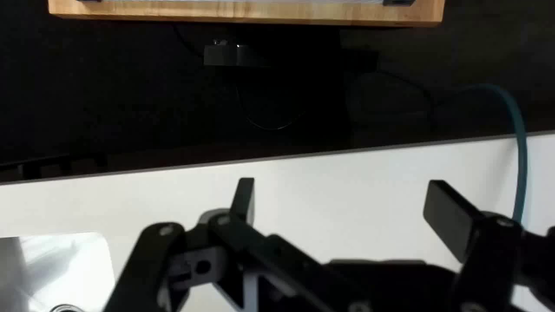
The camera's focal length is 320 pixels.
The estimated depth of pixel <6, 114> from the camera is 145 cm.
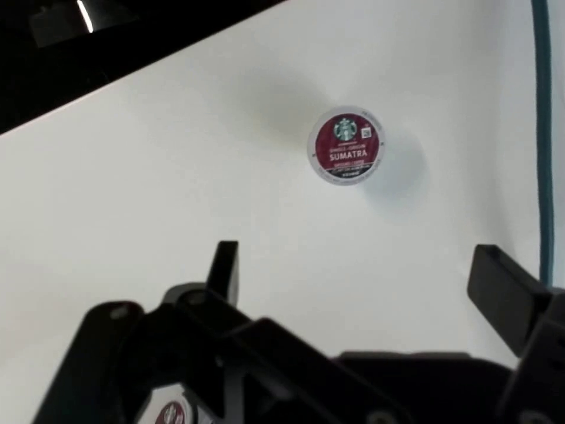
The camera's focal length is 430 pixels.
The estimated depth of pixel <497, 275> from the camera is 14 cm.
